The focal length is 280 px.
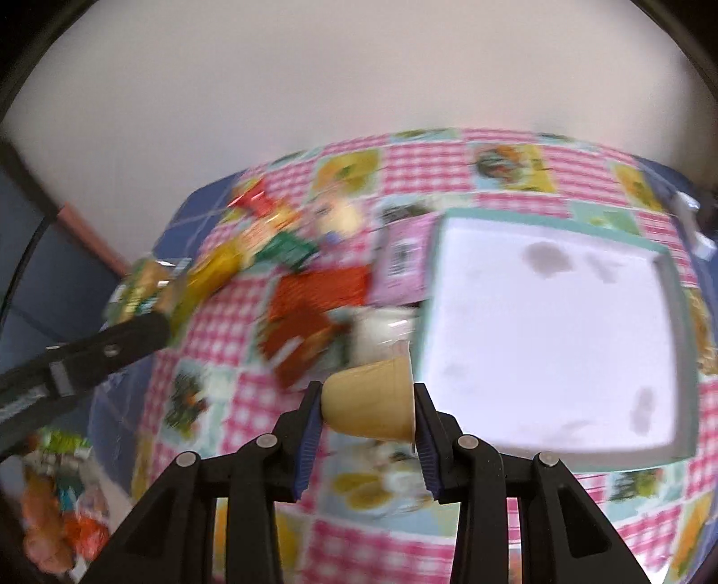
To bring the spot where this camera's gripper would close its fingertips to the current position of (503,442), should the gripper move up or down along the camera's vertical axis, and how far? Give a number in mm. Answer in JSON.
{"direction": "down", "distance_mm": 59}

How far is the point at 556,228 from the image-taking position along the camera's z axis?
22.4cm

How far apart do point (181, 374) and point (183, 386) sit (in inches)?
0.73

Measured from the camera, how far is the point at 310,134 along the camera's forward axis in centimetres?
43.1

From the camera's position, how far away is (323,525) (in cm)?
18.0

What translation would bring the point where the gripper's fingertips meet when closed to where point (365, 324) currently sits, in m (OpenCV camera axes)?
(0.000, -0.030, 0.094)

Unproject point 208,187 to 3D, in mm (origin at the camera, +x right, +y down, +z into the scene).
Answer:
(-397, -331, 570)

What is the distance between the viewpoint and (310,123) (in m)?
0.409

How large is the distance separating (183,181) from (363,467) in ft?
2.564

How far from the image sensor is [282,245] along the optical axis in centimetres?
31.0

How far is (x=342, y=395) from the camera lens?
0.102 meters

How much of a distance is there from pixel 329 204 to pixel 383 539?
1.064 feet

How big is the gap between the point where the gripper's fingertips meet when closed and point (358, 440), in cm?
10.4

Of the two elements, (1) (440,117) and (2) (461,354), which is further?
(1) (440,117)

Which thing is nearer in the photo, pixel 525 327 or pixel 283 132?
pixel 525 327

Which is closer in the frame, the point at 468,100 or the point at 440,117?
the point at 468,100

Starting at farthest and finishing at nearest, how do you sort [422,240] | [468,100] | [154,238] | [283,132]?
[154,238]
[283,132]
[468,100]
[422,240]

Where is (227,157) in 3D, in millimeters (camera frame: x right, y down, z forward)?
(-309, -361, 497)

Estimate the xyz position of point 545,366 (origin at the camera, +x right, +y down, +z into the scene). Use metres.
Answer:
(0.148, 0.041, 0.189)

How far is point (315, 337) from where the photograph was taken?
208 millimetres

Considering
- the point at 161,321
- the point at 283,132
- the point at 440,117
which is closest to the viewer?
the point at 161,321

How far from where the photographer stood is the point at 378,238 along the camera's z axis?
0.305 m

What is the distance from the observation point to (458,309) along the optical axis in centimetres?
23.5

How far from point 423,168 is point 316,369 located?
301mm

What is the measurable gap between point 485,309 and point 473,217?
10.0cm

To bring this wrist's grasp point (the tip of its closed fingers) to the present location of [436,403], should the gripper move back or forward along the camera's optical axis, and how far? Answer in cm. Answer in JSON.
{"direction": "forward", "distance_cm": 7.6}

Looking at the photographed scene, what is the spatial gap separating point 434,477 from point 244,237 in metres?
0.346
